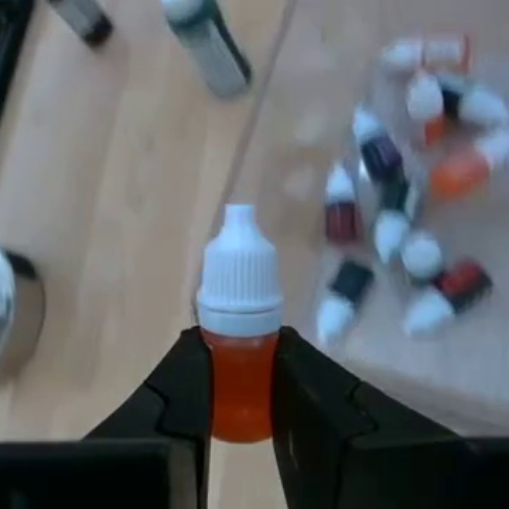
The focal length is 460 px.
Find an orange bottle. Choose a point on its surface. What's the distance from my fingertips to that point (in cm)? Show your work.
Where the fingertips would meet: at (231, 339), depth ≈ 11.0 cm
Orange bottle: at (239, 294), depth ≈ 9.6 cm
Forward = object depth − fingertip depth = 9.6 − 11.0 = -1.4 cm
Right of the fingertips ≈ 0.0 cm
Down from the fingertips ≈ -1.2 cm
Straight-line distance = √(forward² + right² + down²) = √((-1.4)² + 0.0² + (-1.2)²) = 1.8 cm
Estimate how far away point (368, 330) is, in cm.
26.1
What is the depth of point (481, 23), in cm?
28.3
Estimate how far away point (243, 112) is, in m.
0.347
